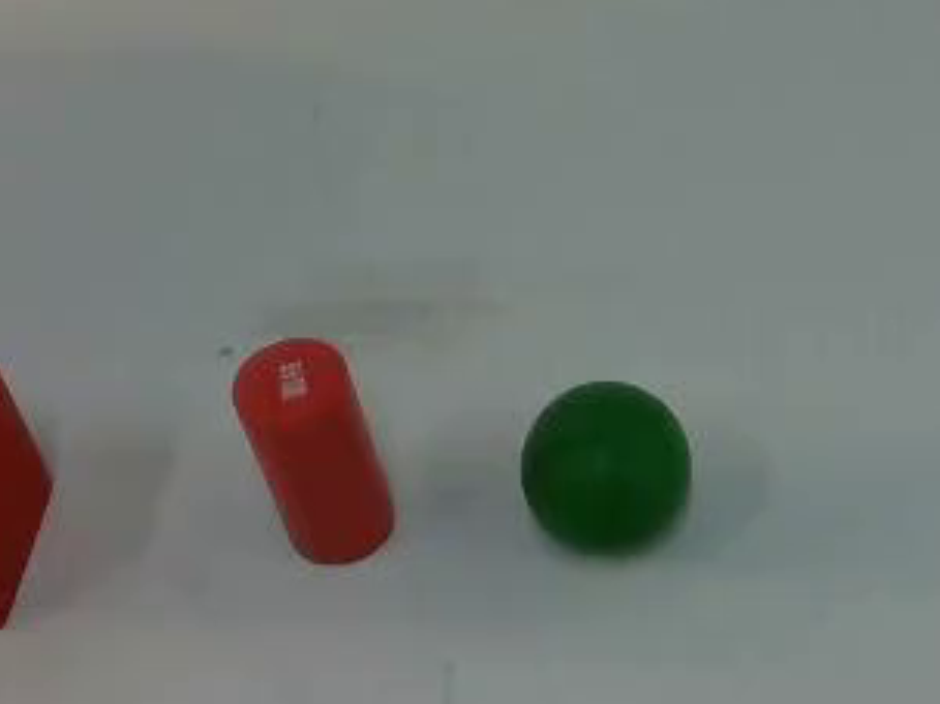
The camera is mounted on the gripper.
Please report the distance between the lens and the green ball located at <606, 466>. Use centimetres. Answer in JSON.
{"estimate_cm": 46.3}

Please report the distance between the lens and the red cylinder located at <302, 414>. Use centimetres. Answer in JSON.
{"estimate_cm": 45.1}

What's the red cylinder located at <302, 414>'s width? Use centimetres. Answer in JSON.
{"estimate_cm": 2.7}

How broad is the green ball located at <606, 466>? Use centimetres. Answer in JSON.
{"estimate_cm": 4.2}

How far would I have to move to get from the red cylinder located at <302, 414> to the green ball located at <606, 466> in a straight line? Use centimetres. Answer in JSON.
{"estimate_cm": 7.5}

